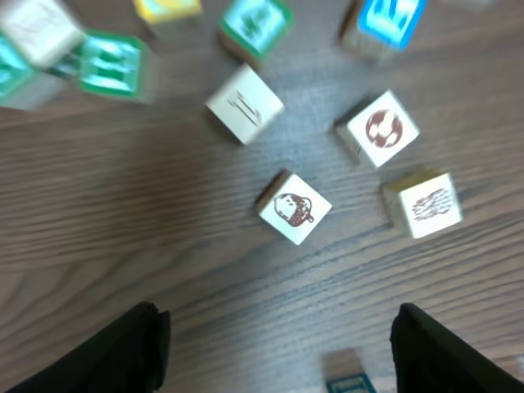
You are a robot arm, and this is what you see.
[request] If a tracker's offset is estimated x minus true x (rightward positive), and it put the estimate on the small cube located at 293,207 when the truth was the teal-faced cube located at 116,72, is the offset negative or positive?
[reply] Positive.
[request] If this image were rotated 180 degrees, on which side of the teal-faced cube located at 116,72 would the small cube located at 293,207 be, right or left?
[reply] Left.
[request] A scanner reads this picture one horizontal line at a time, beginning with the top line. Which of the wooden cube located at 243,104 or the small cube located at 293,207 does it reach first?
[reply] The wooden cube.
